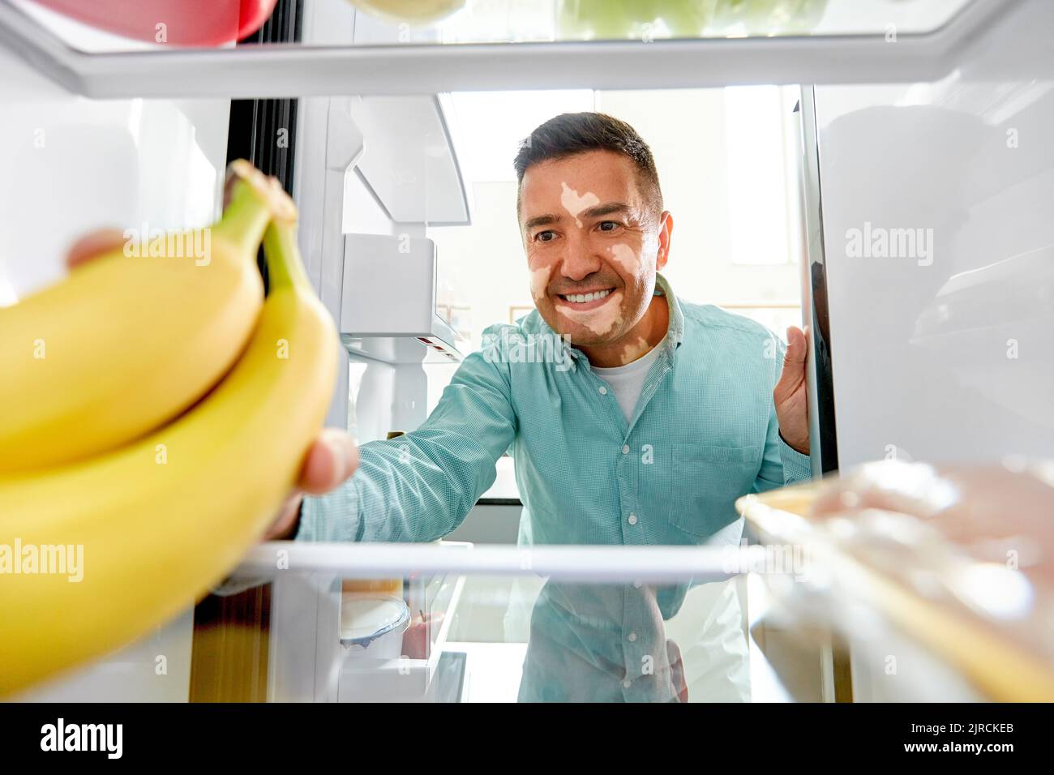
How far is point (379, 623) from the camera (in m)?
0.42
